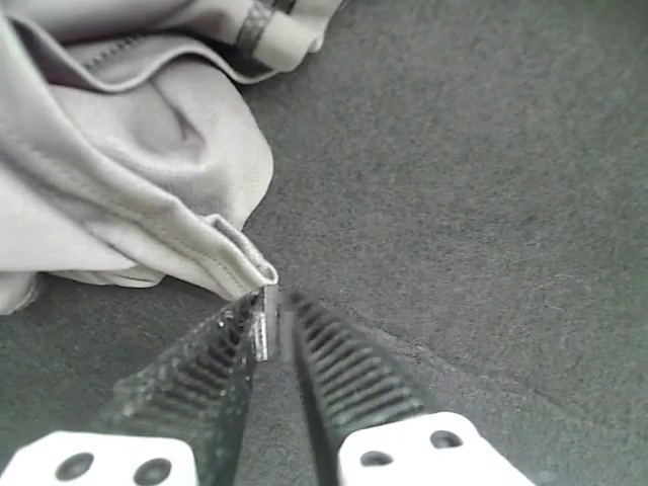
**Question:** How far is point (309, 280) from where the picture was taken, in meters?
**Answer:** About 0.177 m

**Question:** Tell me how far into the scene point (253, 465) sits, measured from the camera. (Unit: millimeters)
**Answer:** About 185 mm

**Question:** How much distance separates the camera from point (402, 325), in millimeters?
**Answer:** About 179 mm

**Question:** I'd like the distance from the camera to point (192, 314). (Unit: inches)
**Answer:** About 6.6 in

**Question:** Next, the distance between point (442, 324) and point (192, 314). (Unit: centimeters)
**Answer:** About 9.5 cm

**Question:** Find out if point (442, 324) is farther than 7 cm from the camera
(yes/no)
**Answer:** Yes

